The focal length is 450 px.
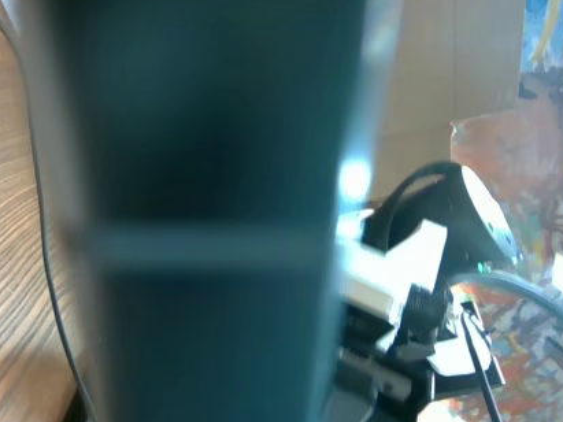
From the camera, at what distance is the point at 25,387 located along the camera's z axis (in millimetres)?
369

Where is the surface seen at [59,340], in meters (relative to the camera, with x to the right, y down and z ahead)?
(-0.231, 0.135, 0.440)

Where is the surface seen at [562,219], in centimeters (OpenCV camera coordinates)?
(162.0, 4.9, 277.3)

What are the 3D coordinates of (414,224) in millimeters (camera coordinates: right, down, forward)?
(71, 7, 251)

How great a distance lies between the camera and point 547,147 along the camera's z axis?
265.2 centimetres

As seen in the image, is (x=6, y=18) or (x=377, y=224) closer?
(x=377, y=224)

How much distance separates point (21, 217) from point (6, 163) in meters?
0.05

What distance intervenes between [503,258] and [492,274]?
1.2cm

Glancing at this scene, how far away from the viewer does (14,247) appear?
375 millimetres

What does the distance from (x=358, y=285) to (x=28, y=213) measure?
36.0cm

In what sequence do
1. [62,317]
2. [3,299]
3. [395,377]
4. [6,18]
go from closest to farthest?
1. [395,377]
2. [3,299]
3. [6,18]
4. [62,317]

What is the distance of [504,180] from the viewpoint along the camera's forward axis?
272.9cm

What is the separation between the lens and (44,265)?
1.390 feet

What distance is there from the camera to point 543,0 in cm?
240.5

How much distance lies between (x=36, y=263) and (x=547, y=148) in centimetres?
285.5

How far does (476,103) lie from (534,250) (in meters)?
2.21

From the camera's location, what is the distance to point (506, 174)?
271.8 centimetres

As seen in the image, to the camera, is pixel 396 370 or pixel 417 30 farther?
pixel 417 30

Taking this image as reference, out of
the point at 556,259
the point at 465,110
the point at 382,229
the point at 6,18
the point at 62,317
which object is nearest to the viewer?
the point at 382,229

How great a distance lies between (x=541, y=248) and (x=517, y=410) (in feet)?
3.82

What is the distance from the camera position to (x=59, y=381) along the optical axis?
0.43 metres

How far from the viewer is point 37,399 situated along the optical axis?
0.39 metres

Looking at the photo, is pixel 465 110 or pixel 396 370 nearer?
pixel 396 370
